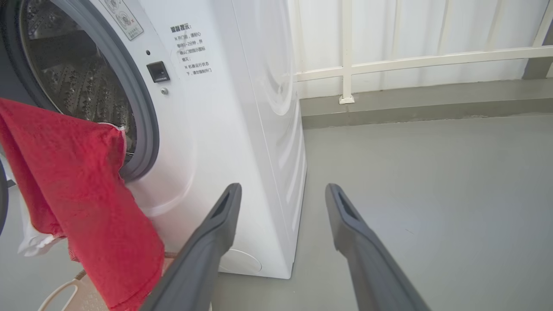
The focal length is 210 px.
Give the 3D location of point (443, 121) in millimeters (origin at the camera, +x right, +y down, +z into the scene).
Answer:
(676, -138, 827)

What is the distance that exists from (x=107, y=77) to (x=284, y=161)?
1.789 feet

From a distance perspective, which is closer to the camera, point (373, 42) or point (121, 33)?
point (121, 33)

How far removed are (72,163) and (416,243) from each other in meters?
0.627

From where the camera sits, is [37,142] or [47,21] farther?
[47,21]

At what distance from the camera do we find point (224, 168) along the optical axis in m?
0.278

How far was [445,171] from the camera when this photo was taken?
1.989 feet

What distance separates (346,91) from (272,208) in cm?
75.3

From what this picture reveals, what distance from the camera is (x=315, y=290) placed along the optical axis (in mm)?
417

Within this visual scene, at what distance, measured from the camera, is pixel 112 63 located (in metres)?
0.238

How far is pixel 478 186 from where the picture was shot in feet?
1.765

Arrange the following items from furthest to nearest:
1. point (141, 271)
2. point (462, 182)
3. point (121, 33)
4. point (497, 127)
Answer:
1. point (497, 127)
2. point (462, 182)
3. point (141, 271)
4. point (121, 33)

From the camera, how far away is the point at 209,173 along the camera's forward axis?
0.290 meters

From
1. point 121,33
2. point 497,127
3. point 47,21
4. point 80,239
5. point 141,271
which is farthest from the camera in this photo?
point 497,127

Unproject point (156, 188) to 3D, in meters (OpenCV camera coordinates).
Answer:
(-0.204, 0.056, 0.360)

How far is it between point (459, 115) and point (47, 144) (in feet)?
3.821

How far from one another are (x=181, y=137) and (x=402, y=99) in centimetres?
92.6

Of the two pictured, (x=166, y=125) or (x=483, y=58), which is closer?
(x=166, y=125)

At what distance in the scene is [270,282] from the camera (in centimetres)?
44.5

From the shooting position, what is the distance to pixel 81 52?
0.481 metres

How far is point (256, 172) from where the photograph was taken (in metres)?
0.274

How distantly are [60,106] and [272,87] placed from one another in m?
0.432

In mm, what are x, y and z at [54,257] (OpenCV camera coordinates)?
(-700, 322, 632)
